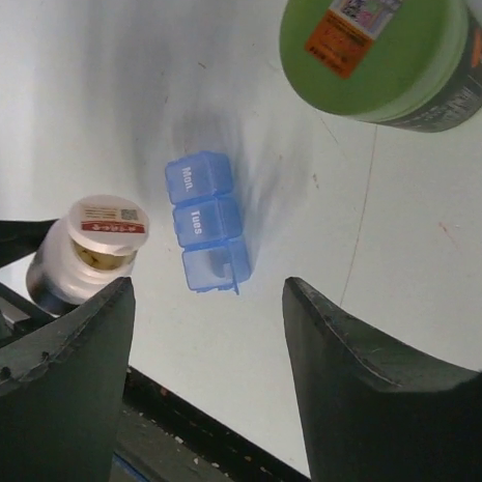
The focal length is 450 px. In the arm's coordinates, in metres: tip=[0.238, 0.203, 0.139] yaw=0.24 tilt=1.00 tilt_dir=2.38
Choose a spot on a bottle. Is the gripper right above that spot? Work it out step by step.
Bottle: pixel (94, 238)
Where the gripper would land: (355, 249)
Error right in the picture: about -0.081 m
Error up in the picture: about 0.011 m
Picture right, in the arm's axes = (cos(yaw), sin(yaw)) = (cos(0.24), sin(0.24)) = (0.971, 0.238)
Picture up, in the arm's axes = (-sin(yaw), cos(yaw)) = (-0.238, 0.971)
Move = error right * picture right + error up * picture up = -0.081 * (0.971, 0.238) + 0.011 * (-0.238, 0.971) = (-0.081, -0.009) m
New position = tip + move = (0.238, 0.203) + (-0.081, -0.009) = (0.157, 0.194) m
Distance to move = sqrt((-0.081)^2 + (-0.009)^2) = 0.081 m
Lined up (within 0.02 m)? 0.081 >= 0.02, so no
